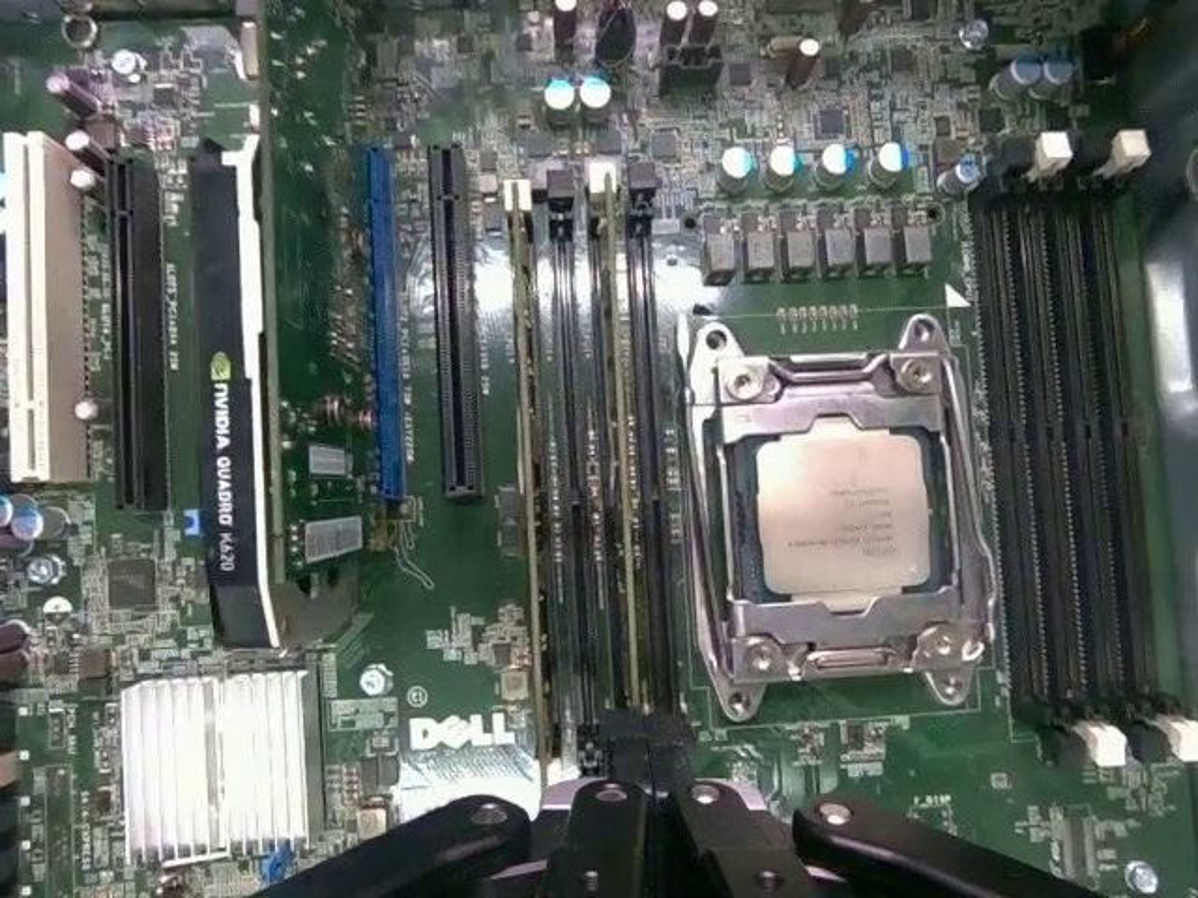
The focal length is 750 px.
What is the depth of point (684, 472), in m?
0.19
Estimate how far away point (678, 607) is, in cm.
19.1
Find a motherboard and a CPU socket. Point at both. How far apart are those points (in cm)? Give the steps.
Motherboard: at (467, 616), depth ≈ 19.1 cm
CPU socket: at (837, 513), depth ≈ 18.7 cm
Difference across the image ≈ 9.8 cm
Depth difference = 19.1 - 18.7 = 0.4 cm
Total distance = √(difference across the image² + depth difference²) = √(9.8² + 0.4²) = 9.8 cm
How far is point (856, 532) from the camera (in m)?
0.19
